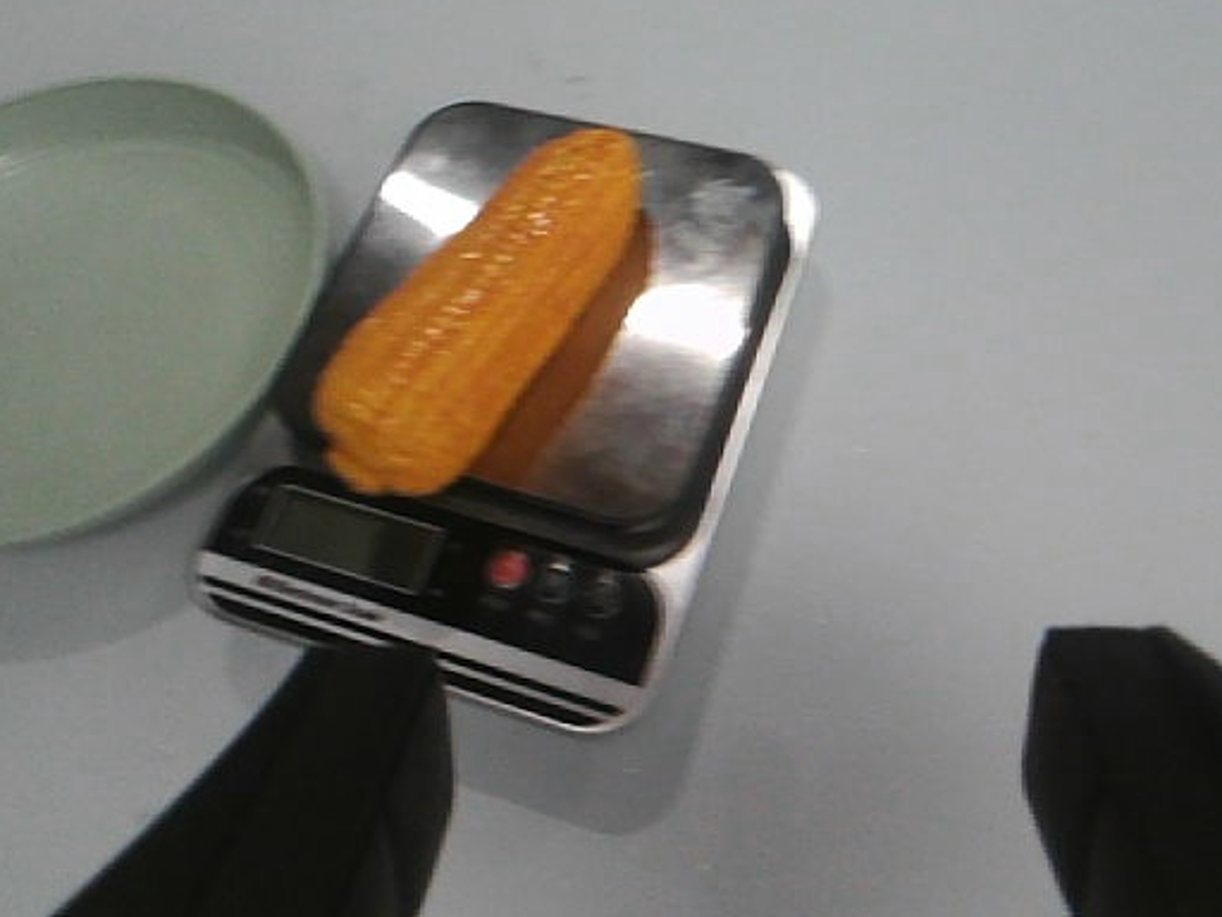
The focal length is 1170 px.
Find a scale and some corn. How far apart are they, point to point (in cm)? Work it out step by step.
Scale: at (545, 574), depth ≈ 33.8 cm
Corn: at (423, 380), depth ≈ 31.3 cm
Difference across the image ≈ 6.2 cm
Depth difference = 33.8 - 31.3 = 2.5 cm
Straight-line distance = sqrt(difference across the image^2 + depth difference^2) = sqrt(6.2^2 + 2.5^2) = 6.7 cm
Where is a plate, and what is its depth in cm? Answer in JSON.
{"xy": [142, 220], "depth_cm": 44.3}
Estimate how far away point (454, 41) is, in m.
0.491
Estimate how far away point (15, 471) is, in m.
0.392
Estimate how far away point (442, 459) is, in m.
0.320
